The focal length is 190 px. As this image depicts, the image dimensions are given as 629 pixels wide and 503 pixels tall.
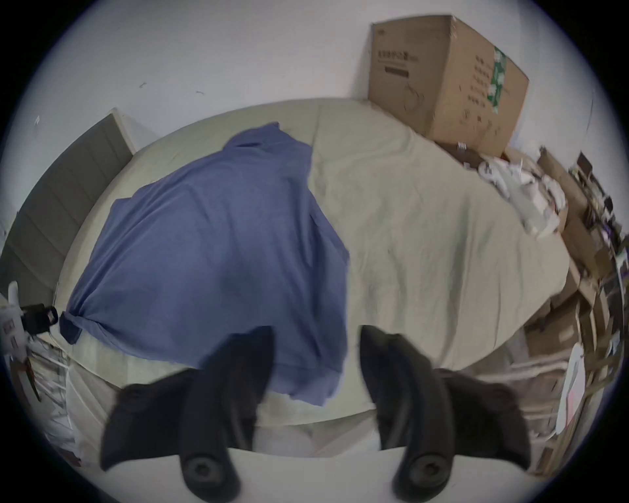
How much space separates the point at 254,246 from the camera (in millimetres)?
264

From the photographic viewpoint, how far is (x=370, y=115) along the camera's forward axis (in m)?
0.60

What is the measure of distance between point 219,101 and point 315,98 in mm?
522

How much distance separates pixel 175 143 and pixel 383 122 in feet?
2.78

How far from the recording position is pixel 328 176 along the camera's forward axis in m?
0.34

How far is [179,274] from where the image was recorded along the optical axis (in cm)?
24.3

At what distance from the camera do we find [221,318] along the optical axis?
0.21 m

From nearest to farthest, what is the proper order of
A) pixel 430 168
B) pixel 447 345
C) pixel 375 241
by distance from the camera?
1. pixel 447 345
2. pixel 375 241
3. pixel 430 168

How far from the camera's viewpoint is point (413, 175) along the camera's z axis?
354 mm

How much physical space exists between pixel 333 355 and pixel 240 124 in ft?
2.51

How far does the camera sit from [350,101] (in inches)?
29.33

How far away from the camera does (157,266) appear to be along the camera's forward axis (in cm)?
24.4

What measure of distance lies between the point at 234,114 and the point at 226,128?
232 mm

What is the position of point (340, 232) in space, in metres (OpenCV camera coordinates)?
(0.037, -0.028, 0.266)

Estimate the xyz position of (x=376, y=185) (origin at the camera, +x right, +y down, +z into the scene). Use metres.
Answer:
(0.117, -0.126, 0.327)

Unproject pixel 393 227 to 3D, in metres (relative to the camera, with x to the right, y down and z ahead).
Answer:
(0.123, -0.038, 0.272)

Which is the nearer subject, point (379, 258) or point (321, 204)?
point (379, 258)

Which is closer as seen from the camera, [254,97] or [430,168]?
[430,168]

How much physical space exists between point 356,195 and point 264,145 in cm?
25.4

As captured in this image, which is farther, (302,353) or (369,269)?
(369,269)

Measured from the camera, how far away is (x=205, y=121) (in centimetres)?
68.8

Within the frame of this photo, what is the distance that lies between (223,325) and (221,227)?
0.521 feet

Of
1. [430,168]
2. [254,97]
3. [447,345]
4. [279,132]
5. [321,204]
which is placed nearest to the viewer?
[447,345]
